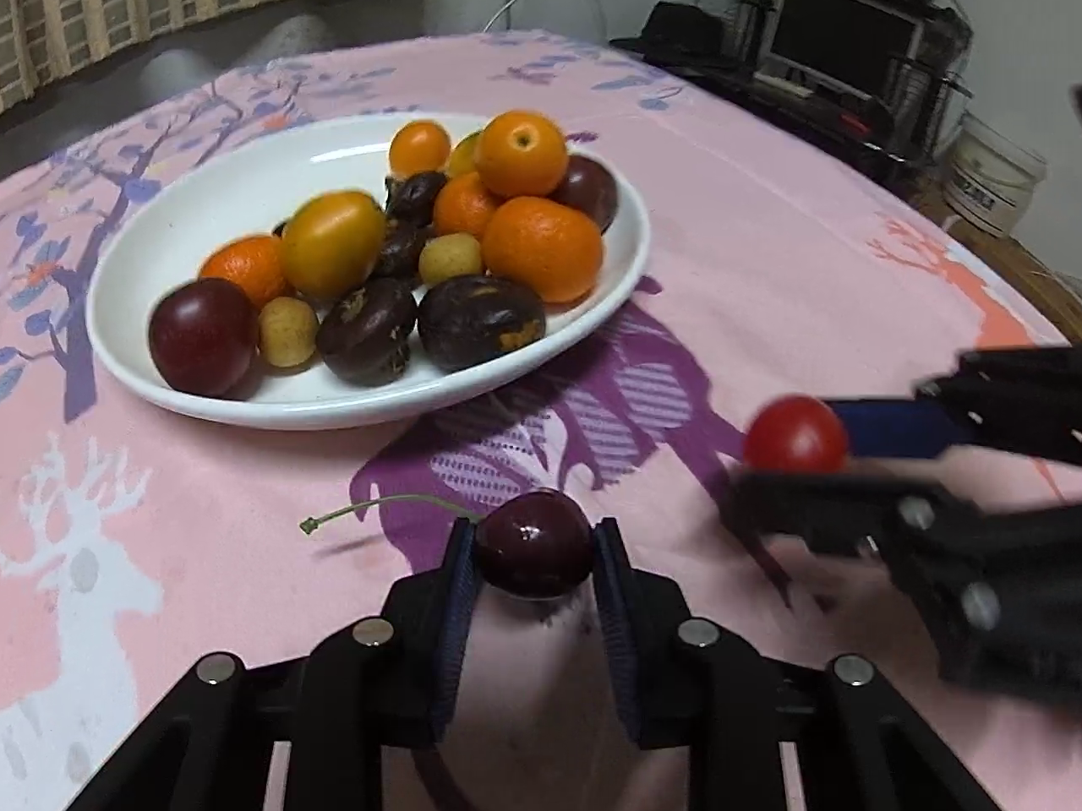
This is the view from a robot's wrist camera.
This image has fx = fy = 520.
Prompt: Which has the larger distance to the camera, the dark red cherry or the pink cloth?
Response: the pink cloth

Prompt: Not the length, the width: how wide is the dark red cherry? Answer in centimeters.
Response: roughly 2.7 centimetres

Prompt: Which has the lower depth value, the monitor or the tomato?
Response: the tomato

